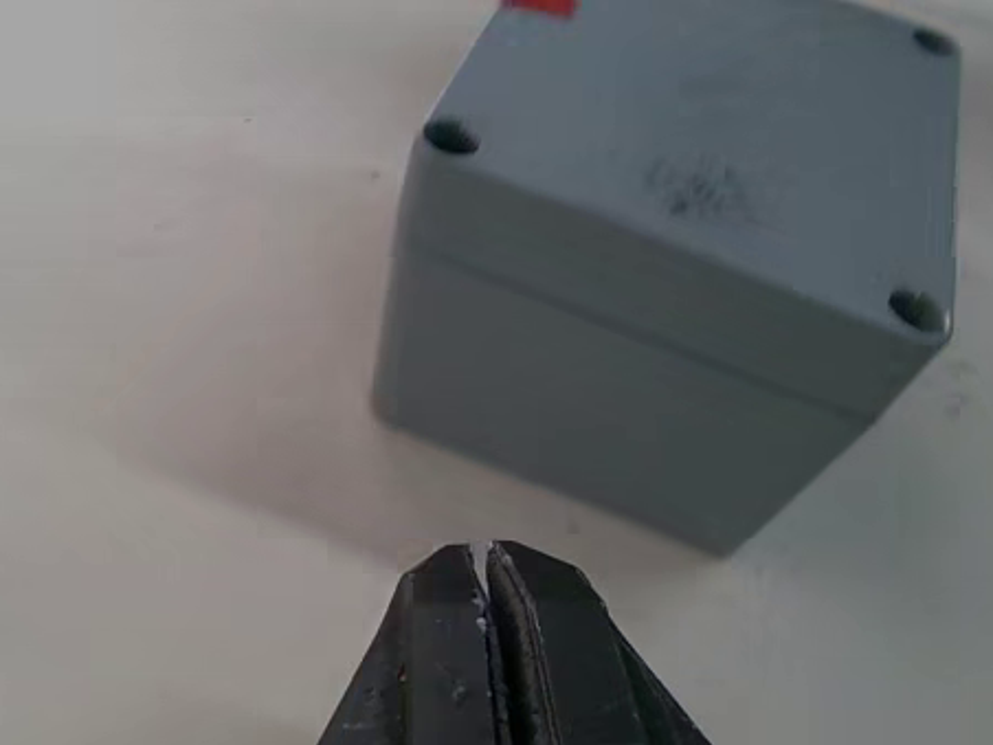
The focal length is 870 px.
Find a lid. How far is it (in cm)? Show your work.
Pixel: (706, 141)
Opposite edges: (462, 69), (952, 245)
Size in pixels = √((952 − 462)² + (245 − 69)²) = 521 px
Real size ≈ 6.9 cm
Depth = focal length × real size ÷ size in pixels = 870 × 6.9 ÷ 521 = 11.5 cm
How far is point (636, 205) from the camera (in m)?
0.109
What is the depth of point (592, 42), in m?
0.125
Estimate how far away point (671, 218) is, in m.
0.109
